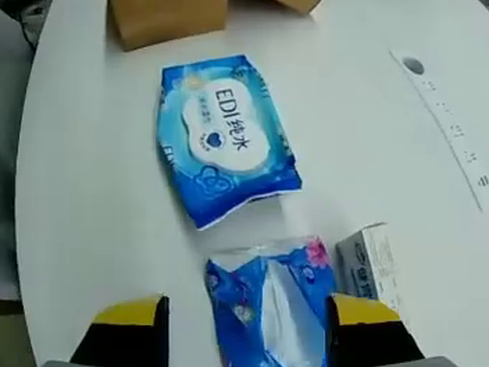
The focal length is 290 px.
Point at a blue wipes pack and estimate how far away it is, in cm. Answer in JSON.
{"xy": [221, 136], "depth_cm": 27.8}
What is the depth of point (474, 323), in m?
0.24
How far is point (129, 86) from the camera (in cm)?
35.0
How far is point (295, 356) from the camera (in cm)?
18.4
